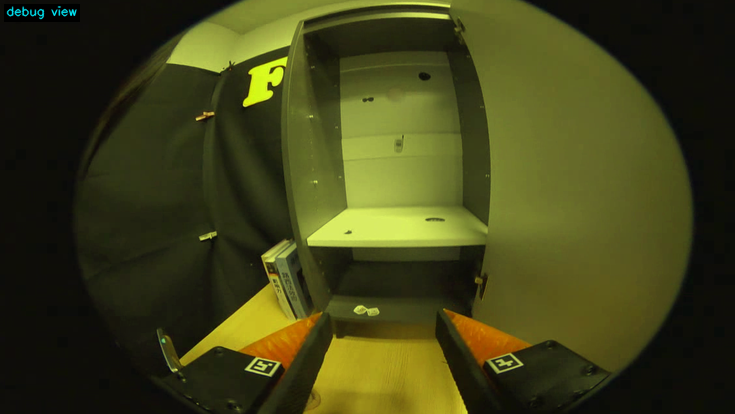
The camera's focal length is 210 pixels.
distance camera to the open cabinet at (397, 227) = 0.407 m
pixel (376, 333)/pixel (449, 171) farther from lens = pixel (449, 171)
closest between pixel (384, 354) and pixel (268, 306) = pixel (384, 354)
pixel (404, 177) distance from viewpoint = 0.588 m
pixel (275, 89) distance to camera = 0.799 m
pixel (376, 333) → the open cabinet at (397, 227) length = 0.332 m
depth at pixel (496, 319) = 0.248 m
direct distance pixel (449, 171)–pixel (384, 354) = 0.579 m
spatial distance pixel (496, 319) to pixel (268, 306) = 0.715 m
